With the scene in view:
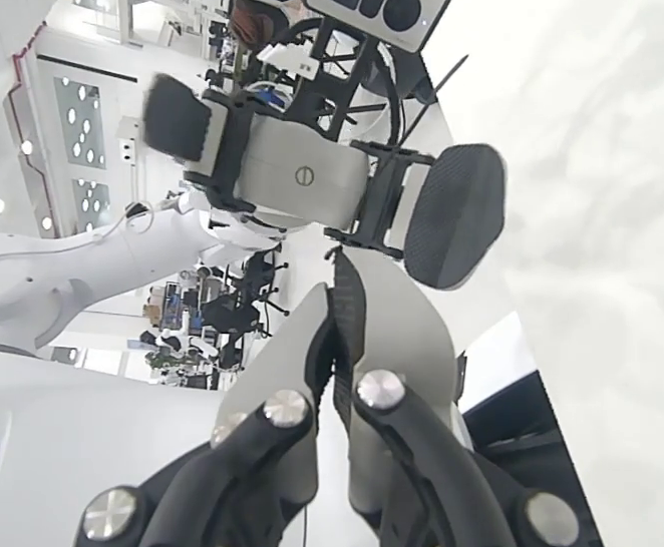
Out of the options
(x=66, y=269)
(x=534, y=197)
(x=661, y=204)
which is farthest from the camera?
(x=66, y=269)

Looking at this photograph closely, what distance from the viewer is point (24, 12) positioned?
5085mm

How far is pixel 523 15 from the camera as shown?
36.4 cm

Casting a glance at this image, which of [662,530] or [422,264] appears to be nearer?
[422,264]

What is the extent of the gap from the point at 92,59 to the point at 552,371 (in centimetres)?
654.9

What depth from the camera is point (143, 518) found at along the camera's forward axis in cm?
7.1

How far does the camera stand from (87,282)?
557 mm

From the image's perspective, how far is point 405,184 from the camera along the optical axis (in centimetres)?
19.4

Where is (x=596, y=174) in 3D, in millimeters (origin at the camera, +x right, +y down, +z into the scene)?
(162, -59, 271)

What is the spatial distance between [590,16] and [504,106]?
0.08 metres

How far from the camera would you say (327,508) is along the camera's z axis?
1.314 ft

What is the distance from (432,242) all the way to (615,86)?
0.621ft

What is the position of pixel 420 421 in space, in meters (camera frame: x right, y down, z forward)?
(0.017, 0.027, 0.081)

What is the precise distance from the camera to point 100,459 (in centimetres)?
38.7

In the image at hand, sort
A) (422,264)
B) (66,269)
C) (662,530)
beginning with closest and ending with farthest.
(422,264)
(662,530)
(66,269)

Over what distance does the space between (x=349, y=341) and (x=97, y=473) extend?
0.38 metres

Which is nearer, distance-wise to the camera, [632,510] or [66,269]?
[632,510]

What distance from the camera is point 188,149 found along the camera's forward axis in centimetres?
17.2

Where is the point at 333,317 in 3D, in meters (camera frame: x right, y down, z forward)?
(0.002, 0.011, 0.114)

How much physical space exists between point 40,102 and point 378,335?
22.334 ft

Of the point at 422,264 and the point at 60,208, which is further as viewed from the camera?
the point at 60,208

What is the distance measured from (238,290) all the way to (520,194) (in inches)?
168.23

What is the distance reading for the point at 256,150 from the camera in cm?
19.6
